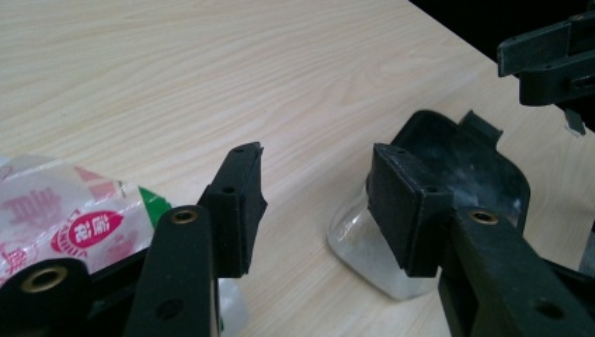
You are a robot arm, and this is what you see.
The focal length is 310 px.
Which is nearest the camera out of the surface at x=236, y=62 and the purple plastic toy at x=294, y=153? Not in this picture.
